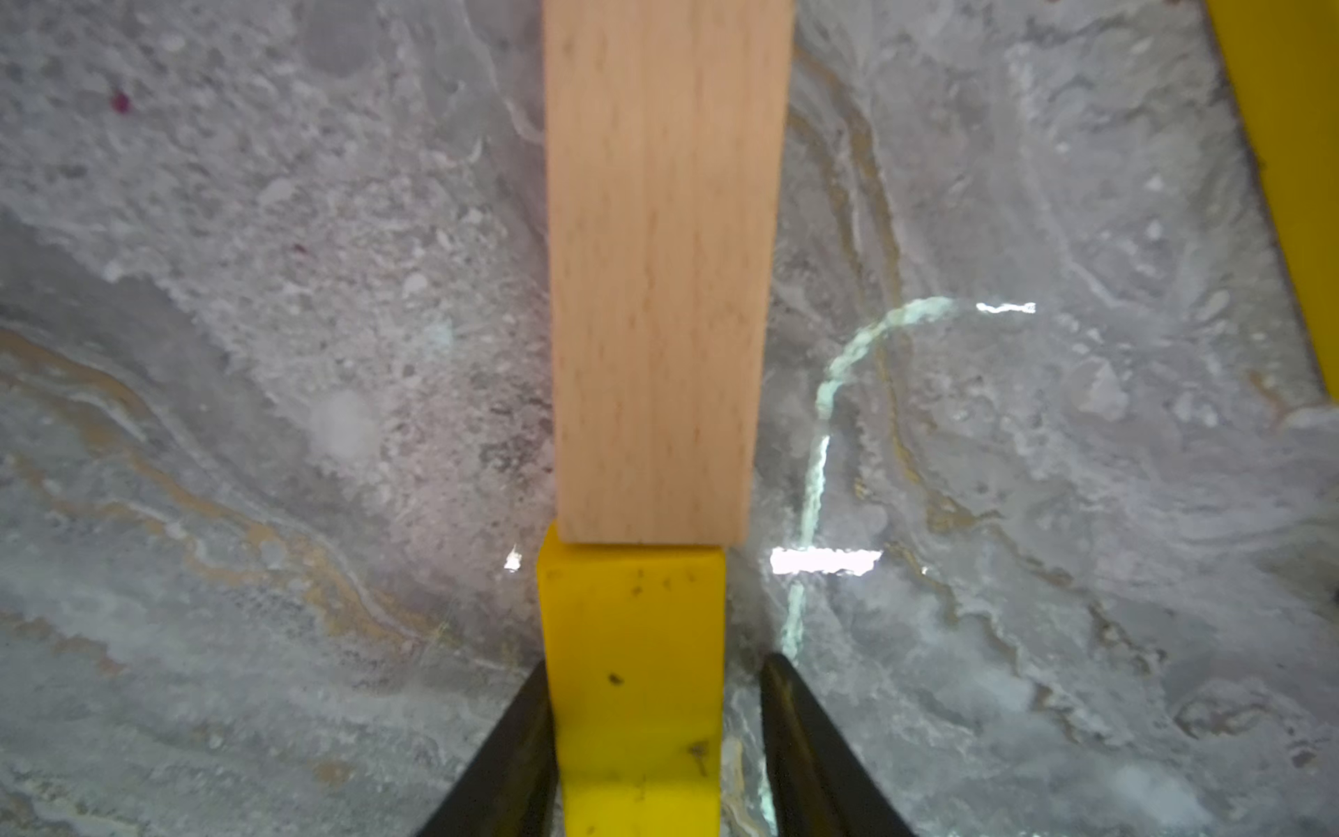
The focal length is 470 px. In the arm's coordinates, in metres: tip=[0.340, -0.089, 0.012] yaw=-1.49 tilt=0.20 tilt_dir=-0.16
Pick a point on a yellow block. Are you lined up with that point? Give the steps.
Yellow block: at (630, 602)
Going straight down, the gripper lands at: (664, 676)
Error right in the image ~ -0.006 m
Error up in the image ~ 0.026 m
Image right, in the arm's axes = (cos(yaw), sin(yaw)) = (cos(-1.49), sin(-1.49)) = (0.081, -0.997)
Image up, in the arm's axes = (-sin(yaw), cos(yaw)) = (0.997, 0.081)
Move = error right * image right + error up * image up = -0.006 * (0.081, -0.997) + 0.026 * (0.997, 0.081) = (0.025, 0.008) m
Goal = tip + move = (0.340, -0.089) + (0.025, 0.008) = (0.365, -0.081) m
Length of the move = sqrt(0.025**2 + 0.008**2) = 0.026 m
Lined up (within 0.02 m)? 0.026 >= 0.02, so no
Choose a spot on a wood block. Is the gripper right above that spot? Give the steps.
Wood block: at (667, 77)
Going straight down, the gripper lands at: (664, 676)
Error right in the image ~ 0.001 m
Error up in the image ~ 0.095 m
Image right, in the arm's axes = (cos(yaw), sin(yaw)) = (cos(-1.49), sin(-1.49)) = (0.081, -0.997)
Image up, in the arm's axes = (-sin(yaw), cos(yaw)) = (0.997, 0.081)
Move = error right * image right + error up * image up = 0.001 * (0.081, -0.997) + 0.095 * (0.997, 0.081) = (0.095, 0.007) m
Goal = tip + move = (0.340, -0.089) + (0.095, 0.007) = (0.435, -0.082) m
Length of the move = sqrt(0.095**2 + 0.007**2) = 0.095 m
Lined up (within 0.02 m)? 0.095 >= 0.02, so no
